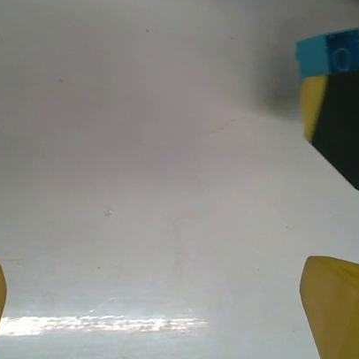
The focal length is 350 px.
the light blue lego at (329, 53) lateral side: right
estimated depth of the light blue lego at (329, 53) (m): 0.188
Aim at the light blue lego at (329, 53) image vertical direction: up
